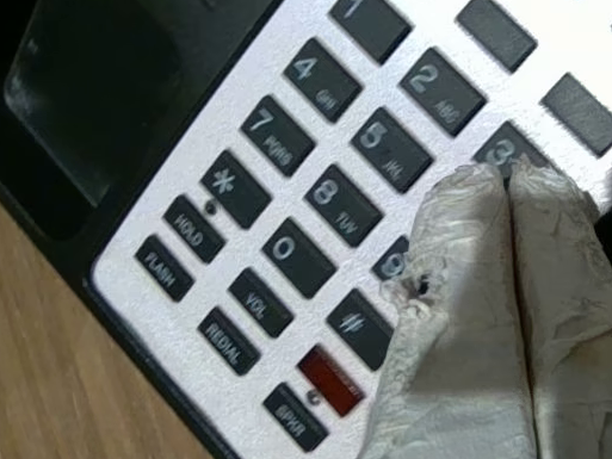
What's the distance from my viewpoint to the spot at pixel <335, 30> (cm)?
15.5 centimeters
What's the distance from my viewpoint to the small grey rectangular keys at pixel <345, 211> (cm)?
15.7 centimeters
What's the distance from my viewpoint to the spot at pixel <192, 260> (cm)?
17.9 centimeters
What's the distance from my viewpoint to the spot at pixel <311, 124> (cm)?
16.0 centimeters
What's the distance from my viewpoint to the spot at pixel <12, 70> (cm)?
21.5 centimeters
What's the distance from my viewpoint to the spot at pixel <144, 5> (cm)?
17.7 centimeters
